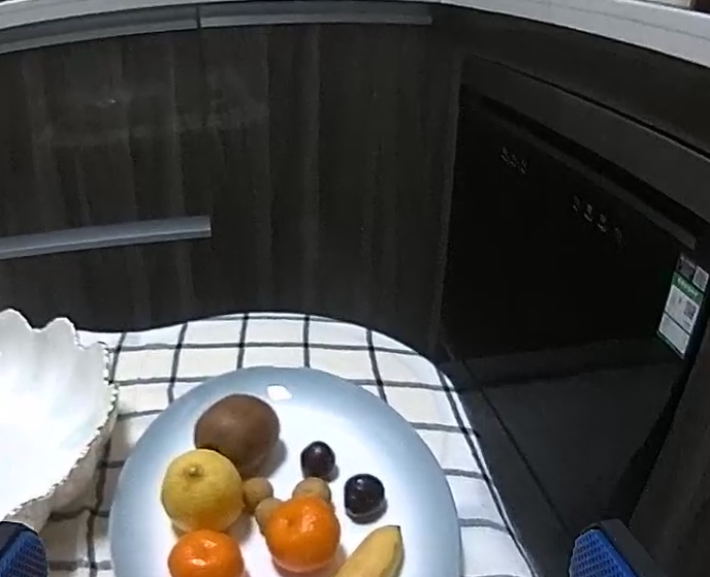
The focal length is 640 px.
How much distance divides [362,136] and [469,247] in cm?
25.0

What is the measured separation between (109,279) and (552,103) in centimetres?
76.0

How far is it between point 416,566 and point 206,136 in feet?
2.548

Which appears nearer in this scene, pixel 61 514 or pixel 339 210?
pixel 61 514

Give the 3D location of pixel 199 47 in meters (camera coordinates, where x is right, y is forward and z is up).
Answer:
(-0.230, 0.901, 0.369)

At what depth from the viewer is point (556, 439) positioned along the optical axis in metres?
0.788

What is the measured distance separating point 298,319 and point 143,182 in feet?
1.542

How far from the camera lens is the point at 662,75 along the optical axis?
518mm

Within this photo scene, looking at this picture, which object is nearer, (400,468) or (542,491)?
(400,468)

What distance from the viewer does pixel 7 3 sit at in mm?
770

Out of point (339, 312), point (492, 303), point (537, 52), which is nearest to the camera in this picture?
point (537, 52)

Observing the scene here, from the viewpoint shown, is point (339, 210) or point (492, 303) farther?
point (339, 210)

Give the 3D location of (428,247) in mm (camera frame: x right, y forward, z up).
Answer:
(135, 1155, 76)

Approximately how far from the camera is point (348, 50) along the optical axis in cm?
95.7

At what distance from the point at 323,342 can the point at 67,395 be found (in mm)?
250

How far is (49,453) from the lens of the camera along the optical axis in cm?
45.7

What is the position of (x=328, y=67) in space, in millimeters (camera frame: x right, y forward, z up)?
(-38, 963, 349)

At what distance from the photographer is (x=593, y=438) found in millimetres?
696

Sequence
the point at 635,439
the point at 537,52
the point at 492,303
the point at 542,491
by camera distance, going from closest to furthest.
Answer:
the point at 635,439 < the point at 537,52 < the point at 542,491 < the point at 492,303

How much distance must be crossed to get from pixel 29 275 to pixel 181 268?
270 mm

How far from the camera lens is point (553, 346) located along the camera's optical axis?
30.79 inches

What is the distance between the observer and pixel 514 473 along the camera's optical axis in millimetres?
921

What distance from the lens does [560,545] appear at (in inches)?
30.49
